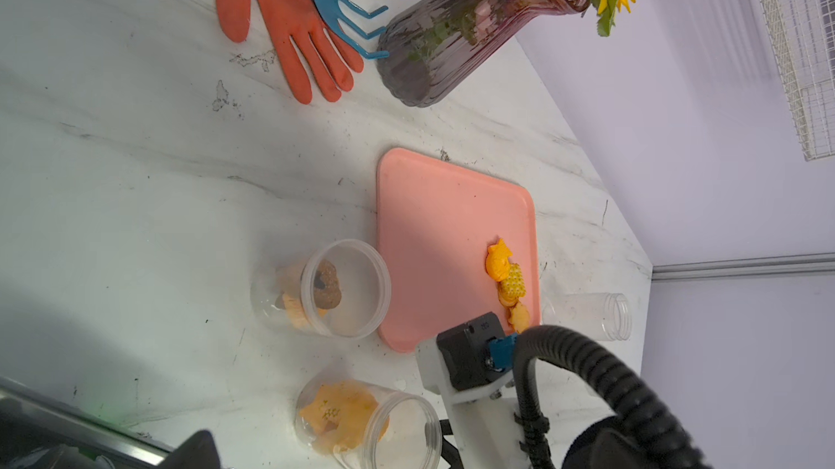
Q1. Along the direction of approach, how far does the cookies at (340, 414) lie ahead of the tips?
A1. The cookies at (340, 414): 0.147 m.

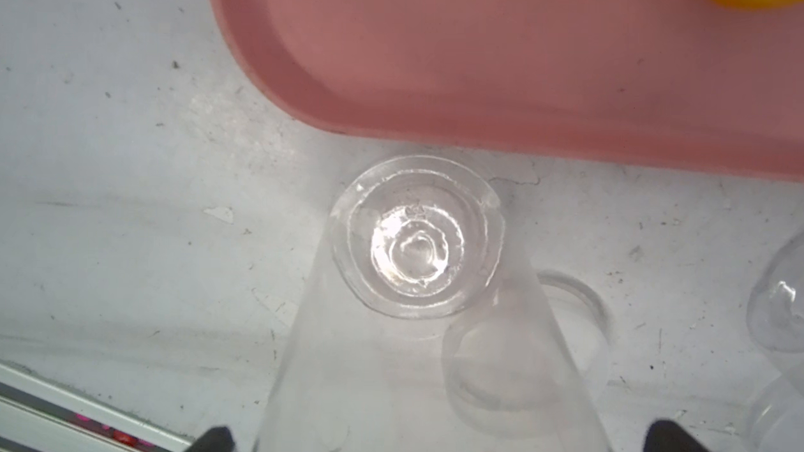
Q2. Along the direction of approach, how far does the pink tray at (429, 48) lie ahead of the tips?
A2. The pink tray at (429, 48): 0.067 m.

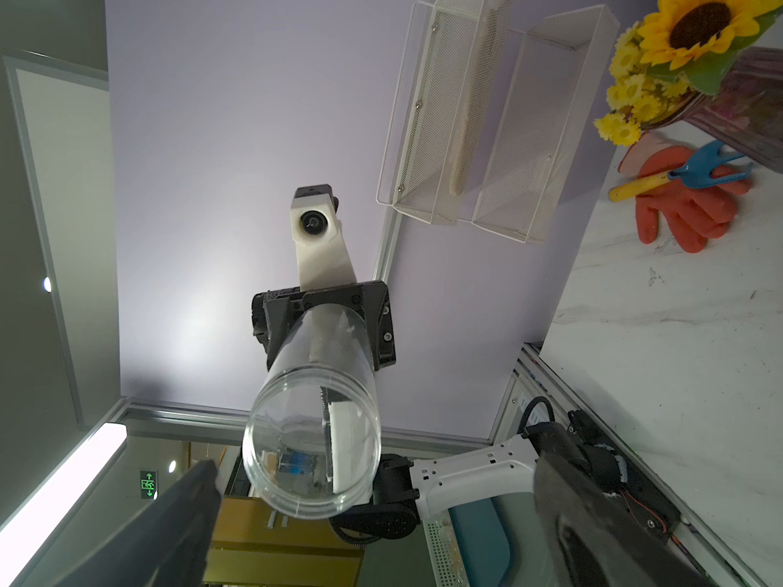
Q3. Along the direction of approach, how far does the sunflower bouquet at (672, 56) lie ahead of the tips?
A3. The sunflower bouquet at (672, 56): 0.259 m.

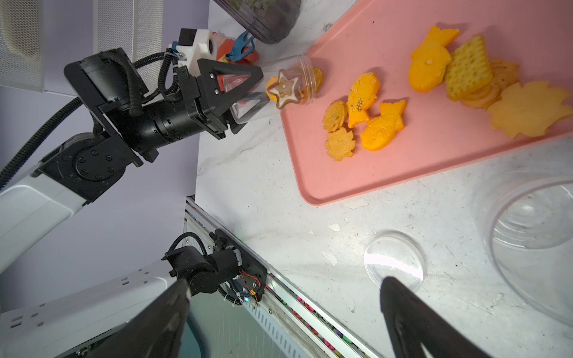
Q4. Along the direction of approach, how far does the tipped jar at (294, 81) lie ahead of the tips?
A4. The tipped jar at (294, 81): 0.230 m.

